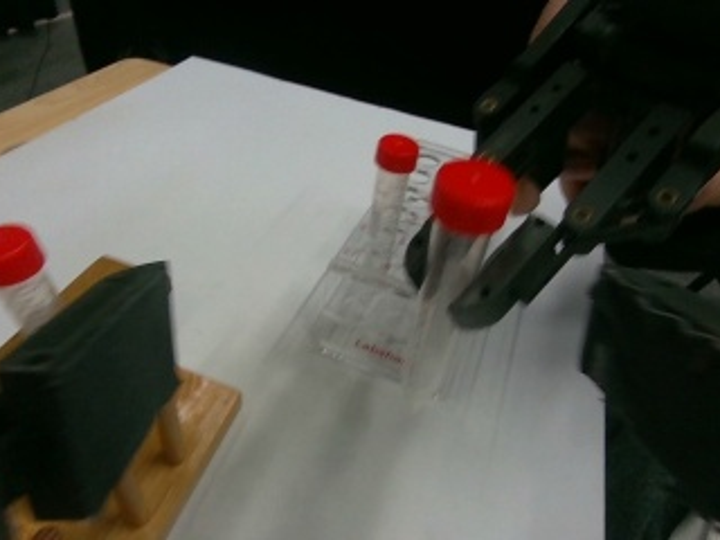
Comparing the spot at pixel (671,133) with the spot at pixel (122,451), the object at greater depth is the spot at pixel (671,133).
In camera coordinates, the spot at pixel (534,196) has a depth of 0.203 m.
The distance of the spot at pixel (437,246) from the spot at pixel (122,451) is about 0.095 m.
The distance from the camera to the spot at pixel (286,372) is 0.285 m.
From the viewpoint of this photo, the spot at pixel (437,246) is 0.140 m away.
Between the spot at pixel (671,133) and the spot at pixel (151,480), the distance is 0.239 m.
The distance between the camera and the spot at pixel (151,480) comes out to 0.214 m.
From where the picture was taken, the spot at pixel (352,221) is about 0.399 m away.
